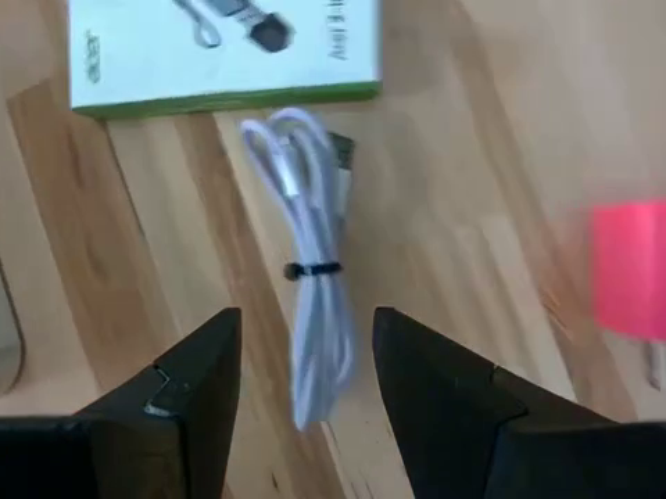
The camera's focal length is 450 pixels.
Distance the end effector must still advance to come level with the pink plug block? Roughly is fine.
about 2 cm

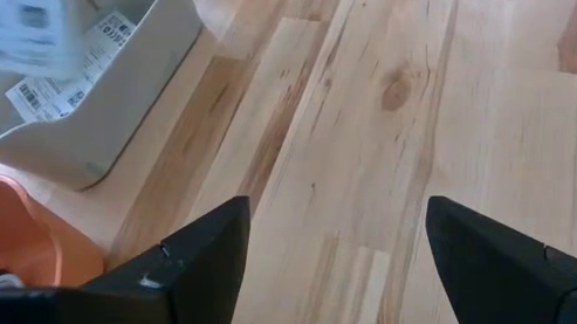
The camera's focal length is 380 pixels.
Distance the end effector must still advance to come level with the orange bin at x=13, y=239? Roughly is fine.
about 11 cm

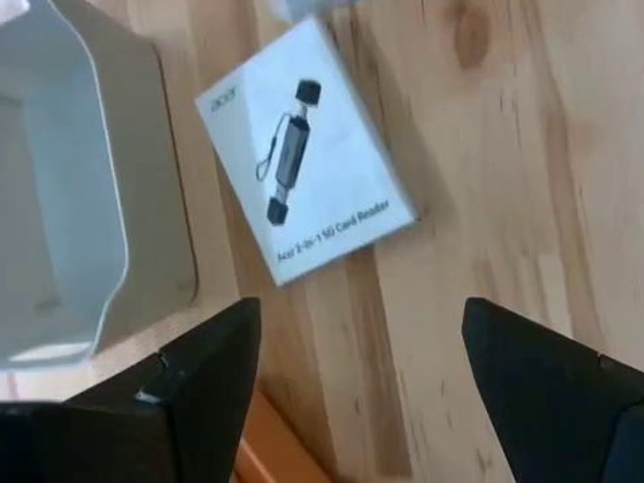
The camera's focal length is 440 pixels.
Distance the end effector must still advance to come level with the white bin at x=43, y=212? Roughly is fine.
about 21 cm

